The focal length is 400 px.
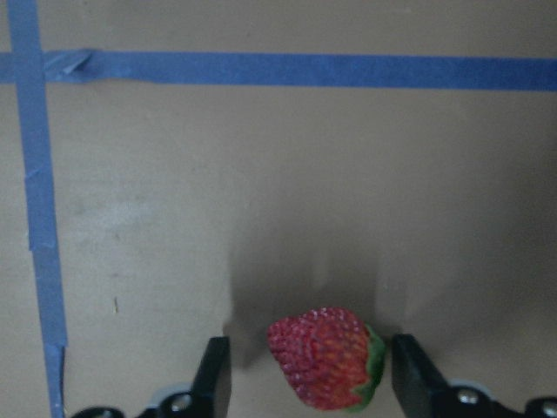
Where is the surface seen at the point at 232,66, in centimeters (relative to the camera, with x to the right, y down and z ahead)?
(-1.5, -4.7, 13.2)

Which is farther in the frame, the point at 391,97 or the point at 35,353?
the point at 35,353

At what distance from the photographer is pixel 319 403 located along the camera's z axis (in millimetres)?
129

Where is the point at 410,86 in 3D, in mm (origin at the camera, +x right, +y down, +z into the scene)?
(42, -40, 131)

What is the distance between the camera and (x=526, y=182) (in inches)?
5.36

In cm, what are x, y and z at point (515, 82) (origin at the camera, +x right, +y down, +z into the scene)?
(7.6, -4.1, 12.9)

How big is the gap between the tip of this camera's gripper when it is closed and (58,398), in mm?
103

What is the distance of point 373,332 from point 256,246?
2.01 inches

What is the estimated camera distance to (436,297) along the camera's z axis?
0.479 ft

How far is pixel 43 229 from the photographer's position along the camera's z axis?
0.147 m

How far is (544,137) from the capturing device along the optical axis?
0.133 m

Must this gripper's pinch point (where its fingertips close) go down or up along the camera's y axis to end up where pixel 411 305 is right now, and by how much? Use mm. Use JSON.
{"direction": "up", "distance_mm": 23}

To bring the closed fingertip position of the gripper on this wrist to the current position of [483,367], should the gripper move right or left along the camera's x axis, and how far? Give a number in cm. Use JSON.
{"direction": "right", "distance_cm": 6.4}

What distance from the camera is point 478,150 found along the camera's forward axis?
0.441 ft

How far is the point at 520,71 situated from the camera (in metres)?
0.129

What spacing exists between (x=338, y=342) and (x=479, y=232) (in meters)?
0.063

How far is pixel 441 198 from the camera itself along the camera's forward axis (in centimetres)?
13.9

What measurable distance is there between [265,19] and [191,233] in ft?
0.250

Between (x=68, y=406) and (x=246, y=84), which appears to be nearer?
(x=246, y=84)

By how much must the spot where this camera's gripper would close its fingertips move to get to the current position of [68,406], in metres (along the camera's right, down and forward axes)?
(-0.098, 0.021, 0.002)

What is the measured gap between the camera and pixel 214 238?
145mm

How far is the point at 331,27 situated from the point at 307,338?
10.0 cm

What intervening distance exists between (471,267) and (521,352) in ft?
0.129

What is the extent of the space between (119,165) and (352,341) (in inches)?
3.89
